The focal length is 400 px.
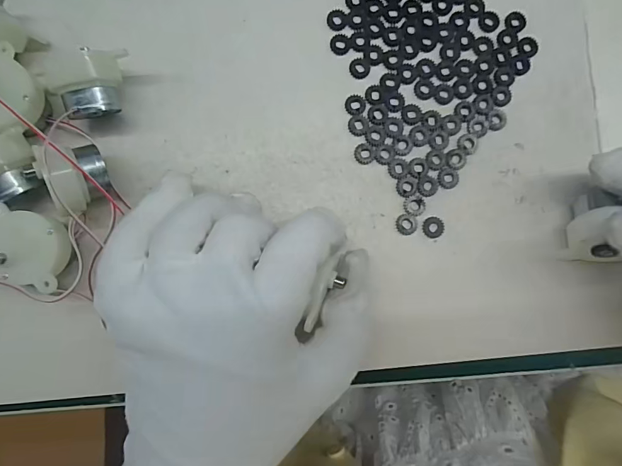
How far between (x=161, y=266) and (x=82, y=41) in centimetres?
13.2

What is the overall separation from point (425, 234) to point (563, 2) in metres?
0.143

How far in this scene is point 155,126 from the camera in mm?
196

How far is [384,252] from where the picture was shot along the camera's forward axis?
0.205m

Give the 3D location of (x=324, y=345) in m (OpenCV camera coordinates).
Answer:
(0.005, 0.047, 0.167)

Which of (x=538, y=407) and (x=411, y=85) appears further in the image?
(x=538, y=407)

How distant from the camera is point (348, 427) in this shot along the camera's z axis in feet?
1.031

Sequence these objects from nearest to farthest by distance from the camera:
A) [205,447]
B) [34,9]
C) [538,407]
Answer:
1. [205,447]
2. [34,9]
3. [538,407]

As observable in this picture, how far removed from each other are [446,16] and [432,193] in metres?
0.093

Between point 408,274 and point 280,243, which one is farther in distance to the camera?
point 408,274

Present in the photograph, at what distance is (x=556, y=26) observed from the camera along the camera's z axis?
218 millimetres

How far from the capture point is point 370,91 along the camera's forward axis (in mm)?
207

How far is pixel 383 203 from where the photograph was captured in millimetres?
206

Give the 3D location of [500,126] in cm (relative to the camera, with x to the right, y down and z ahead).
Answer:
(9.7, -5.5, 21.2)

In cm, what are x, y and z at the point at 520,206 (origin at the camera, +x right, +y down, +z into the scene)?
(10.6, -1.4, 21.2)

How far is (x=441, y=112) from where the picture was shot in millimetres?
210

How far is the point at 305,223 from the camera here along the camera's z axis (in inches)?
6.64

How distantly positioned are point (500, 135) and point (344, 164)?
0.082 meters

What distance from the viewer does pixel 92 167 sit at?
0.168m

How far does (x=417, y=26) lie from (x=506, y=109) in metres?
0.063

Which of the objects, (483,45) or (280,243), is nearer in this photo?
(280,243)

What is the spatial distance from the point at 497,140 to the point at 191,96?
16.0 cm

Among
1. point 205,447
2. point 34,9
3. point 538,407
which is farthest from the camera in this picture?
point 538,407
